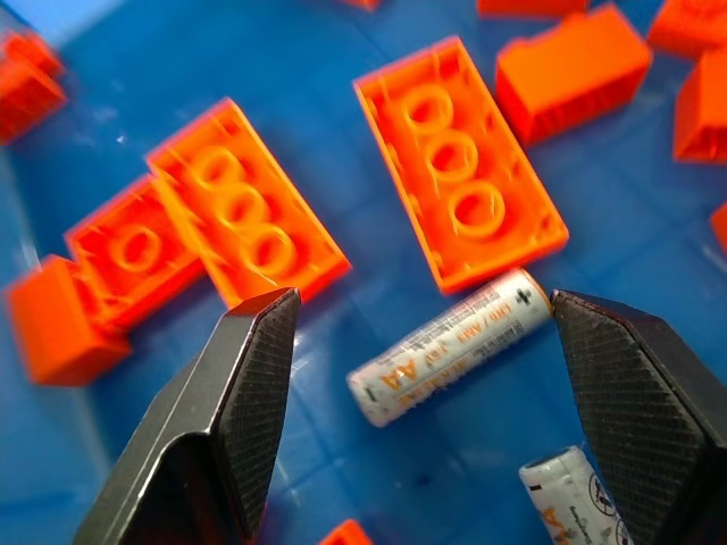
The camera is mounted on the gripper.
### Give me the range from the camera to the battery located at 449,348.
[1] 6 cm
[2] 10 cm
[2] 10 cm

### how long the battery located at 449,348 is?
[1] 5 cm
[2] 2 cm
[1] 5 cm

